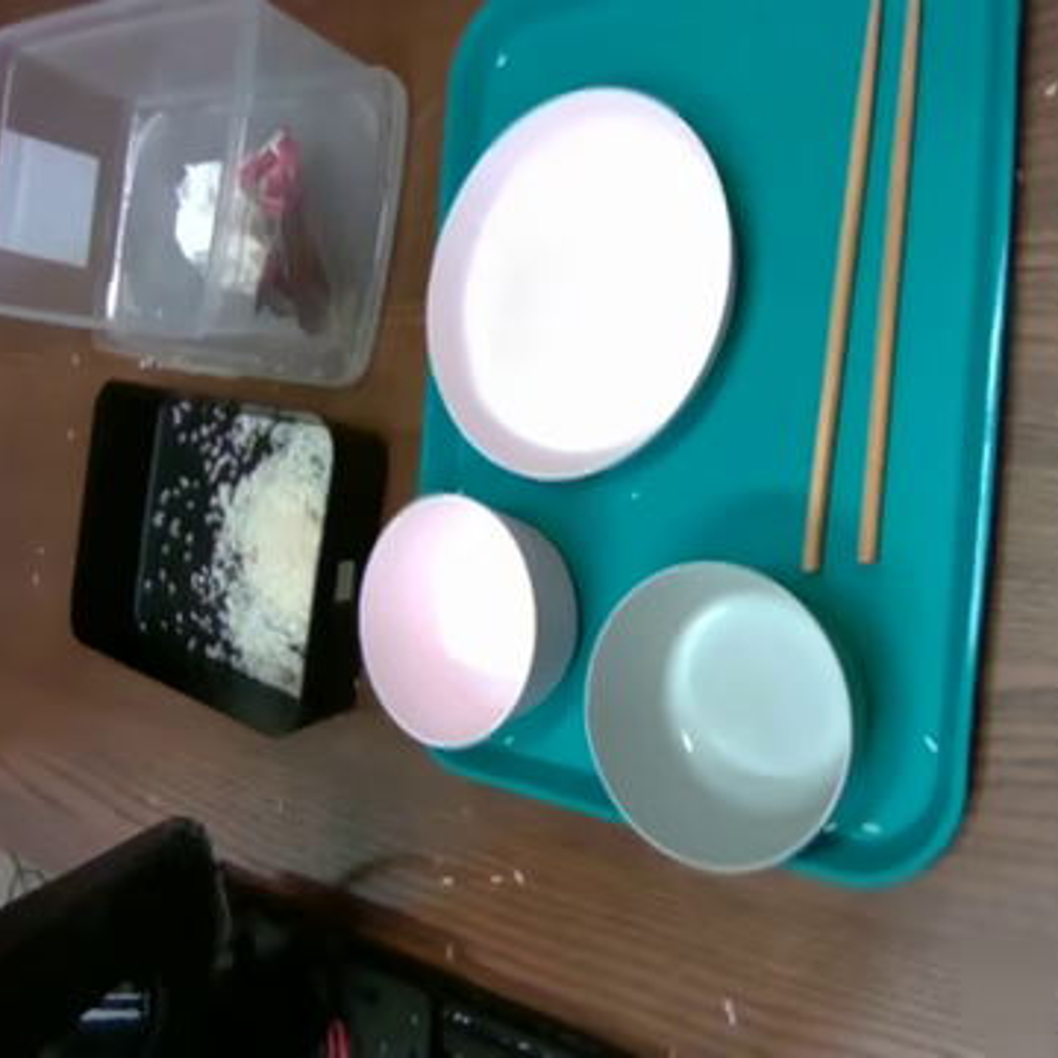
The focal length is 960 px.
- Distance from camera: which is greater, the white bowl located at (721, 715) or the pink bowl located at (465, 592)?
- The pink bowl is farther.
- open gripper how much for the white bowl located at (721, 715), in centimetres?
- About 10.8 cm.
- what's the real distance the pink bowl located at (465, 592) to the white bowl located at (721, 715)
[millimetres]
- ~157 mm
